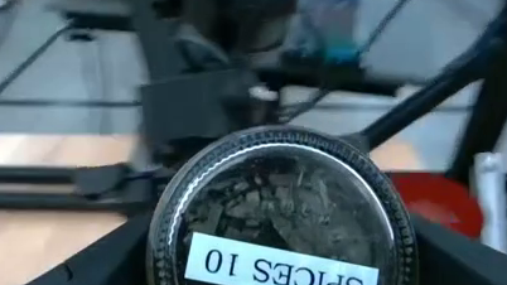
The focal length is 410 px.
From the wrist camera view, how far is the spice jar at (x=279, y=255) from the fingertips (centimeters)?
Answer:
2.6
